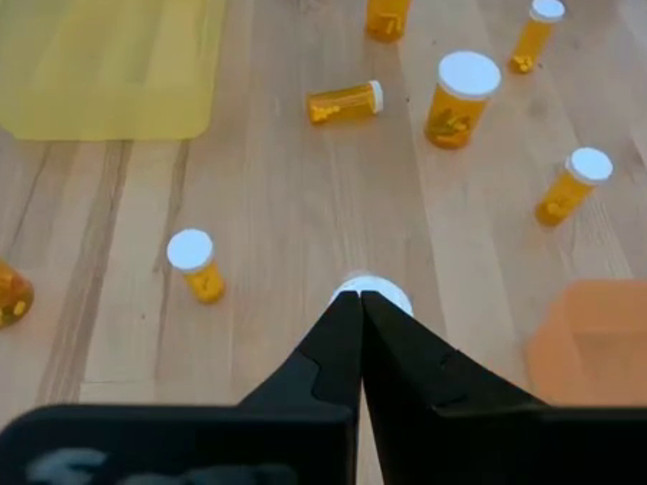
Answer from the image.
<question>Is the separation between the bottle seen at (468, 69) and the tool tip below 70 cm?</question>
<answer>yep</answer>
